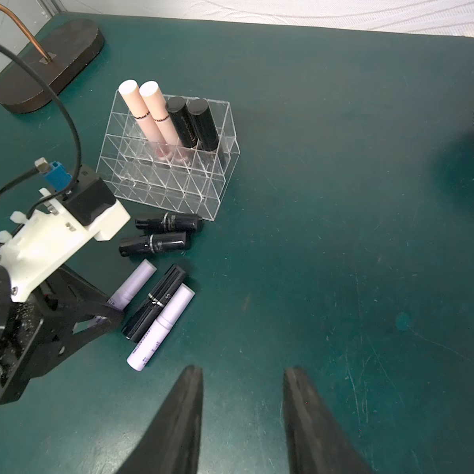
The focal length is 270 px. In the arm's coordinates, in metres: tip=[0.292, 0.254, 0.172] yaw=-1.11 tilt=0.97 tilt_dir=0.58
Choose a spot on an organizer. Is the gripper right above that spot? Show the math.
Organizer: pixel (169, 192)
Going straight down, the gripper lands at: (266, 386)
Offset right in the image ≈ -0.114 m
Offset up in the image ≈ 0.198 m
Image right, in the arm's axes = (cos(yaw), sin(yaw)) = (cos(-1.11), sin(-1.11)) = (0.445, -0.896)
Image up, in the arm's axes = (-sin(yaw), cos(yaw)) = (0.896, 0.445)
Move = offset right · image right + offset up · image up = -0.114 · (0.445, -0.896) + 0.198 · (0.896, 0.445) = (0.127, 0.190) m
Goal = tip + move = (0.292, 0.254) + (0.127, 0.190) = (0.419, 0.444) m
Distance to move = √(0.127² + 0.190²) = 0.229 m
Lined up (within 0.02 m)? 0.229 ≥ 0.02, so no
